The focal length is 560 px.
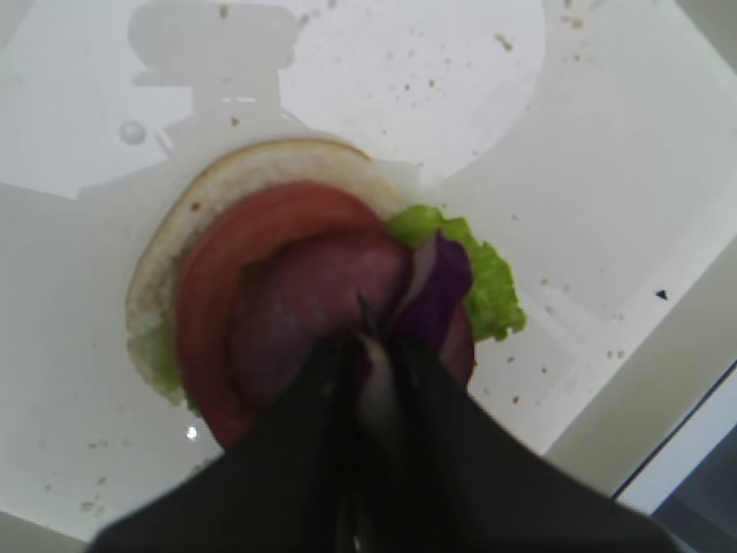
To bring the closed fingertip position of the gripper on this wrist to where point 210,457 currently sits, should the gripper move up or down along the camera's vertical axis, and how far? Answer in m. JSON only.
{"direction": "down", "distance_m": 0.036}

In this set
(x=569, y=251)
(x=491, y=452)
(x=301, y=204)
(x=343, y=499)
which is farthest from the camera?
(x=569, y=251)

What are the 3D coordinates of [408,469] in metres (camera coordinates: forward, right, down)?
(0.105, 0.007, 0.041)

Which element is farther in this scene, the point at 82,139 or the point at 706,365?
the point at 706,365

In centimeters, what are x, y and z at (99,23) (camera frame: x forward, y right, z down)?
(12.9, -6.1, -5.1)

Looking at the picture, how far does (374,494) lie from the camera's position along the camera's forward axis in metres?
0.109

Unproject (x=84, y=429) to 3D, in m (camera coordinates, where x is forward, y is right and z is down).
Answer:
(0.162, -0.081, 0.051)

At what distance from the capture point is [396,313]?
0.124m

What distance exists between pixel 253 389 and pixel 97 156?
6.8 cm

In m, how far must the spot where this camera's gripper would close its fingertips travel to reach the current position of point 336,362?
0.020

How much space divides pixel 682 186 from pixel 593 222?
3.1cm

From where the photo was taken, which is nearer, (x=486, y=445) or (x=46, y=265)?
(x=486, y=445)

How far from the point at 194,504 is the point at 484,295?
0.349ft

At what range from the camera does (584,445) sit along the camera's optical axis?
0.196m

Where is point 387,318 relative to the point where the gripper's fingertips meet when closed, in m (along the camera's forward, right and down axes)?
(0.005, 0.003, -0.013)

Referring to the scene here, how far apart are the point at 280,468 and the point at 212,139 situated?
0.311 ft

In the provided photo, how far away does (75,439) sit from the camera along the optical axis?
16.2 centimetres

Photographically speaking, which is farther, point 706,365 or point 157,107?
point 706,365

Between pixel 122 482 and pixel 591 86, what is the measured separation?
17.9 centimetres

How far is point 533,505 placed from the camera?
0.060 metres

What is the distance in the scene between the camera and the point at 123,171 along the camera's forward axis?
0.461ft

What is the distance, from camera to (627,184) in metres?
0.173

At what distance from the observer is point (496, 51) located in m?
0.151

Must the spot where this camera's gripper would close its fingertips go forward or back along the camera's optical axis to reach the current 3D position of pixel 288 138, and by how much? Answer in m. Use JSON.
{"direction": "forward", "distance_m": 0.025}

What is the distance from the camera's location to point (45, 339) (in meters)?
0.151

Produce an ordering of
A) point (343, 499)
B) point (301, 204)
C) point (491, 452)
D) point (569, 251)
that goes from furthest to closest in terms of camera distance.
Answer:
point (569, 251) → point (301, 204) → point (343, 499) → point (491, 452)

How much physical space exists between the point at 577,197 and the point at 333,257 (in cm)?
8.6
